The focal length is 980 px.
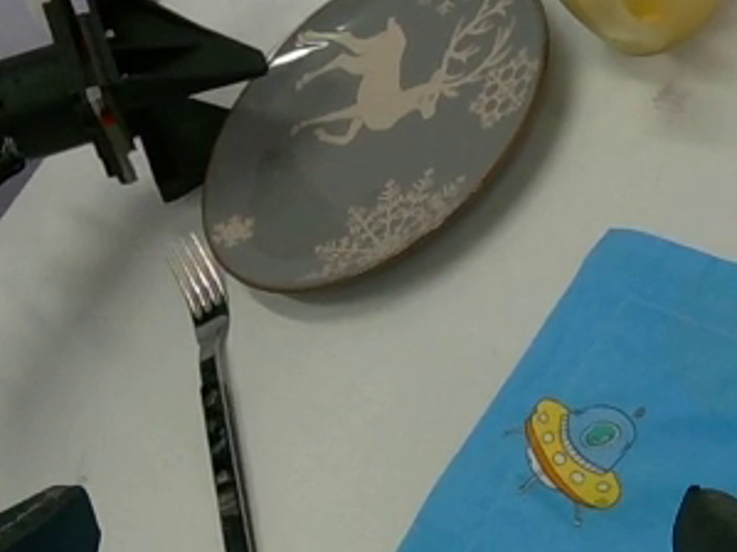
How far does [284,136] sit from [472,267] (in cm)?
17.3

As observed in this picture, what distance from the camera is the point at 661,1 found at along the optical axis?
41.5 centimetres

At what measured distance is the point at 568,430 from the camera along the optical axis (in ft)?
1.20

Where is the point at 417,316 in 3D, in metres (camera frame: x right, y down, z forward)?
(0.023, 0.019, 0.444)

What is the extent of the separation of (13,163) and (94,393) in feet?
0.44

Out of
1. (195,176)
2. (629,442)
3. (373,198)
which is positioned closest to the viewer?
(629,442)

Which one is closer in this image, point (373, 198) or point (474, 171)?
point (474, 171)

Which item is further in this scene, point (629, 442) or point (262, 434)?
point (262, 434)

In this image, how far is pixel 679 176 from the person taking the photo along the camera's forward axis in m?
0.40

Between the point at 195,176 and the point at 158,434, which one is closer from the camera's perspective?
the point at 158,434

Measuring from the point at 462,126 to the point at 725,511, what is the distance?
37.6 centimetres

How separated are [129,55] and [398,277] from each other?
19.0 cm

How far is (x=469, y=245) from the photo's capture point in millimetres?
450

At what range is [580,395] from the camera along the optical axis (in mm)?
371

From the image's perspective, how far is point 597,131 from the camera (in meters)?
0.44

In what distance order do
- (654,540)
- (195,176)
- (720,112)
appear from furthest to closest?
(195,176), (720,112), (654,540)

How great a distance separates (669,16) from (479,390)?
0.18 metres

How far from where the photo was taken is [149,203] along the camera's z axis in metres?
0.63

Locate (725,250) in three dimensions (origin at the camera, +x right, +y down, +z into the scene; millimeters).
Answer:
(137, -10, 372)

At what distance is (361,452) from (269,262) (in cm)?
12.9

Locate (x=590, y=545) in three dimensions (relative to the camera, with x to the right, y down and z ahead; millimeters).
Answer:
(78, 95, 334)

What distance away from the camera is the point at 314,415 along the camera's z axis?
0.45 meters

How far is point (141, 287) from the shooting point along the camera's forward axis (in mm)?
588
